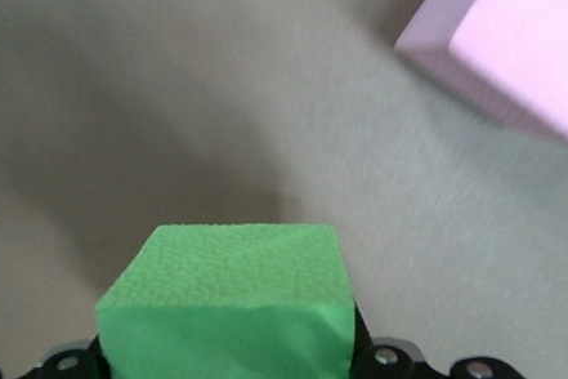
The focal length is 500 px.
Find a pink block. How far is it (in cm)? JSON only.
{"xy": [549, 22], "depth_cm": 14.3}
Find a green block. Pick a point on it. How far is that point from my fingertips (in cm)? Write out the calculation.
Where the fingertips would meet: pixel (240, 306), depth ≈ 16.4 cm
Green block: pixel (226, 322), depth ≈ 11.0 cm
Forward = object depth - fingertip depth = 11.0 - 16.4 = -5.4 cm
Right of the fingertips ≈ 0.0 cm
Down from the fingertips ≈ -1.6 cm
Total distance = √(forward² + right² + down²) = √((-5.4)² + 0.0² + (-1.6)²) = 5.6 cm
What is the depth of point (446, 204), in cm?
20.6
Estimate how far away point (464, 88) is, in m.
0.182
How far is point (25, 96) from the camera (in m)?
0.196
